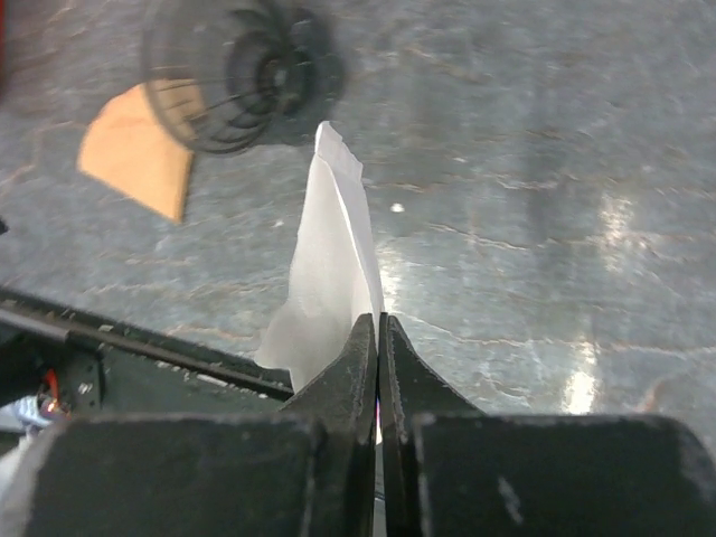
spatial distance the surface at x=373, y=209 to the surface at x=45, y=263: 365 millimeters
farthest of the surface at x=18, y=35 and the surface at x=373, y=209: the surface at x=18, y=35
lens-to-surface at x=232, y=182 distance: 391 millimeters
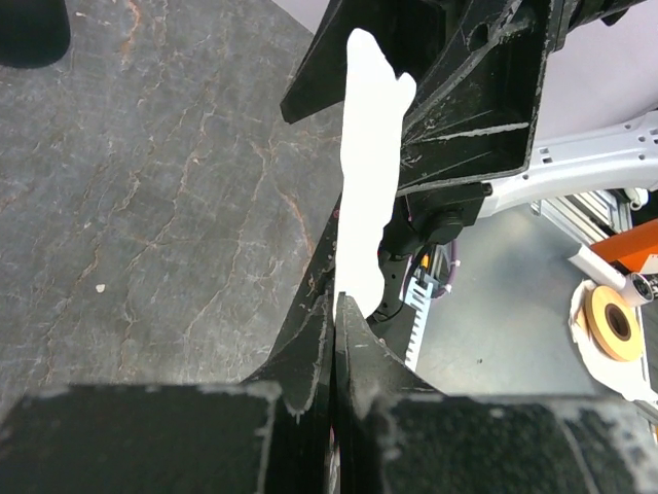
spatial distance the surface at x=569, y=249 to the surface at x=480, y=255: 239 millimeters
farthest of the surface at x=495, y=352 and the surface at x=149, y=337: the surface at x=495, y=352
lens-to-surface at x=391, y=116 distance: 136 millimeters
